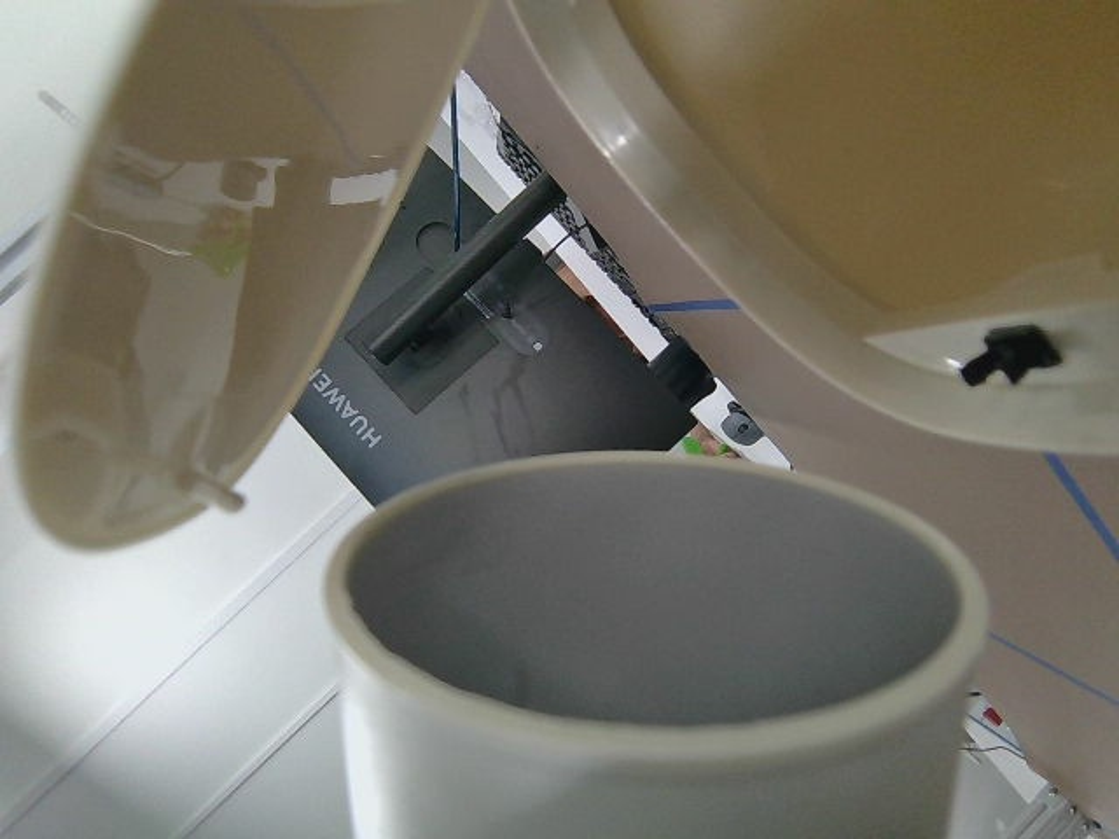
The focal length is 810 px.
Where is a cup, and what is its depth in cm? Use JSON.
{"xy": [647, 700], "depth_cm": 14.8}
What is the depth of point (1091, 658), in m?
0.58
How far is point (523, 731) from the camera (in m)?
0.08
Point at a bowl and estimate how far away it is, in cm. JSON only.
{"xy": [824, 158], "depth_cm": 16.7}
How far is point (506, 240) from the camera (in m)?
0.81
